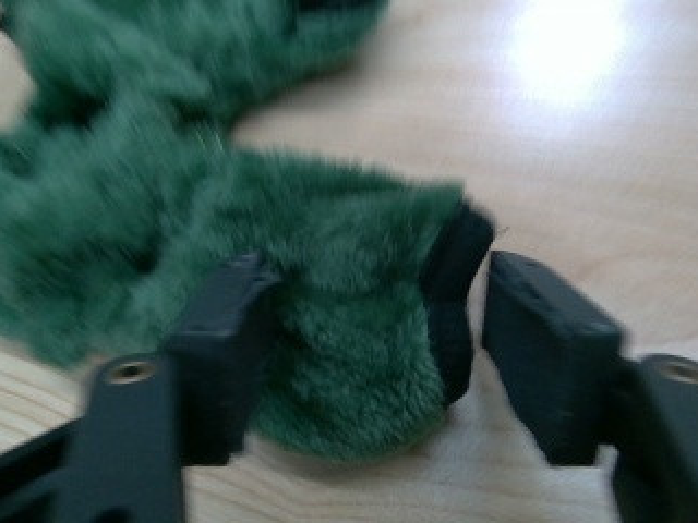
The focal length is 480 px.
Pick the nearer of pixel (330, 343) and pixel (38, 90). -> pixel (330, 343)
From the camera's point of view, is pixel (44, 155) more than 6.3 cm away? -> yes
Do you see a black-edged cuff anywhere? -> yes
